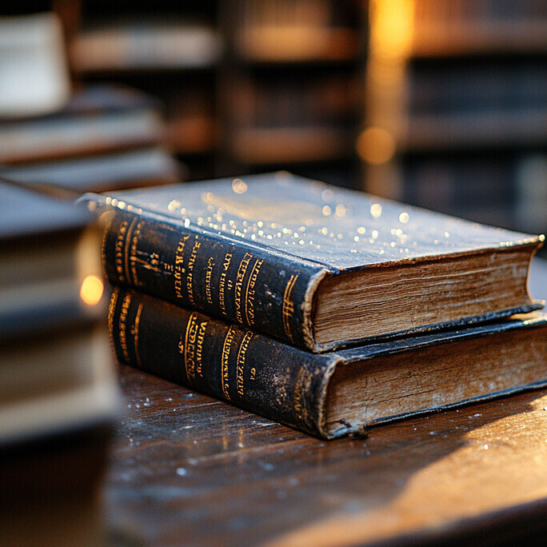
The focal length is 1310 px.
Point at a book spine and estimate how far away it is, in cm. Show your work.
Position in the image: (213, 274)
Opposite edges: (104, 237), (312, 309)
Size in the image = sqrt((312 - 104)^2 + (309 - 237)^2) = 220 px
Real size: about 11.2 cm
Depth = focal length * real size / size in the image = 1310 * 11.2 / 220 = 66.7 cm
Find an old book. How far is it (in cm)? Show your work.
Position in the image: (313, 259)
Opposite edges: (105, 233), (540, 304)
Size in the image = sqrt((540 - 105)^2 + (304 - 233)^2) = 441 px
Real size: about 22.6 cm
Depth = focal length * real size / size in the image = 1310 * 22.6 / 441 = 67.1 cm
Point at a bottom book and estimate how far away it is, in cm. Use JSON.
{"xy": [333, 373], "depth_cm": 61.4}
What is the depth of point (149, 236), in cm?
70.5
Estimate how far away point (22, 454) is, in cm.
49.8
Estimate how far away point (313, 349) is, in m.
0.622
